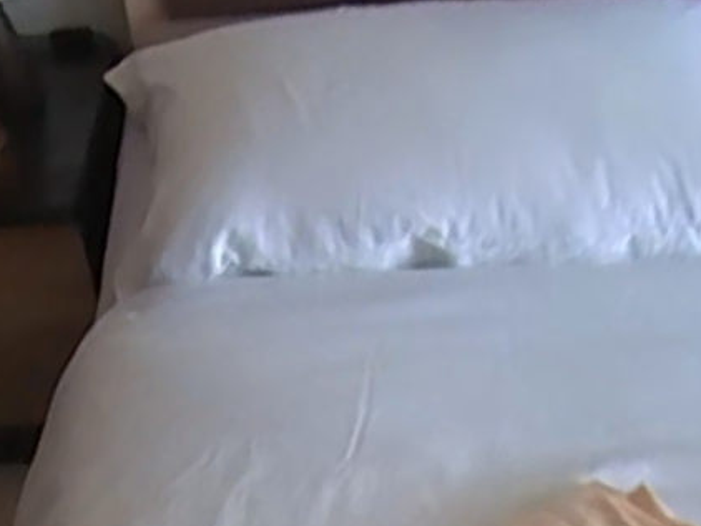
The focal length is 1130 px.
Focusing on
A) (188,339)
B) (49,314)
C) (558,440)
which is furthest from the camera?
(49,314)

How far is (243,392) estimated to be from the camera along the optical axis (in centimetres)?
101.8

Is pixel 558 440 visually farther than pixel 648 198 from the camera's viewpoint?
No

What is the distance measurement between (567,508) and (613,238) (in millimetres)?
347

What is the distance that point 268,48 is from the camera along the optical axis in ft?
4.064

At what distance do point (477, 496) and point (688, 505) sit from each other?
0.160 metres

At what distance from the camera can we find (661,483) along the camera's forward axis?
91.0 centimetres

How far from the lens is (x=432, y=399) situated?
100.1 centimetres

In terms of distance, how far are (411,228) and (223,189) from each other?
187 millimetres

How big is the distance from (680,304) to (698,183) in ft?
0.406

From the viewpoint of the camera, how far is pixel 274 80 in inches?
43.39

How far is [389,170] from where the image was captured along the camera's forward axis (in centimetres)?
109.5

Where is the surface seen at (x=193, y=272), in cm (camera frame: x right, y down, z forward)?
(-15.6, 1.0, 111.3)

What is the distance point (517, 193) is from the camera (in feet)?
3.625

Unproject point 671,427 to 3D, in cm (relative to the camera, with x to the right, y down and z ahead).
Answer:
(27.2, 13.9, 97.9)

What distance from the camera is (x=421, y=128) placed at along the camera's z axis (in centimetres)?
111.1

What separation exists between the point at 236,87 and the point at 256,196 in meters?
0.127

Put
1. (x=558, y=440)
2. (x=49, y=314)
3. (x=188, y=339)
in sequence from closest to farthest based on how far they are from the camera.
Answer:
(x=558, y=440), (x=188, y=339), (x=49, y=314)

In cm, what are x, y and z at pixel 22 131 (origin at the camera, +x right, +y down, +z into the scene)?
(-45.3, -18.1, 153.2)

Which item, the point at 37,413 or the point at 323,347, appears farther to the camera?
the point at 37,413

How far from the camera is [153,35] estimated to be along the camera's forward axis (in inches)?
59.84

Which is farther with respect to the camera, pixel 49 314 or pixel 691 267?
pixel 49 314

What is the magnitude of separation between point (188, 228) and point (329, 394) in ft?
0.757
